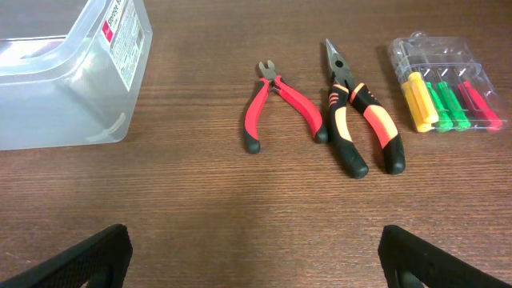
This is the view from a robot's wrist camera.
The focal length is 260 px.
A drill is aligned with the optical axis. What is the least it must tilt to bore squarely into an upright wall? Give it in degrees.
58°

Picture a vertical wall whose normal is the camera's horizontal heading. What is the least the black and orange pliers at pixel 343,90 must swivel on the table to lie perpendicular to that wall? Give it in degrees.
6°

